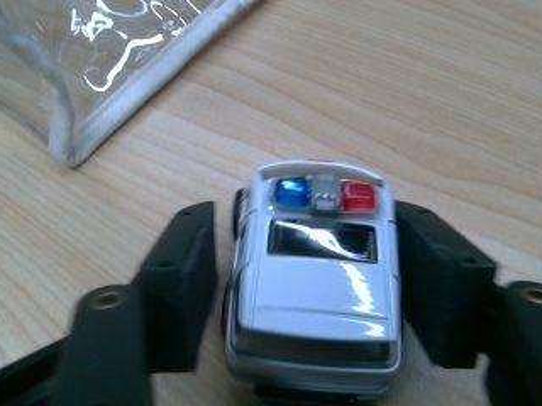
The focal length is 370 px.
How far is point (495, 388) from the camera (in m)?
0.06
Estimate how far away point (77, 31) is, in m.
0.17
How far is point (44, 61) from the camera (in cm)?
15.9
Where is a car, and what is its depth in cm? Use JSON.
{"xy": [312, 327], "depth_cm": 6.8}
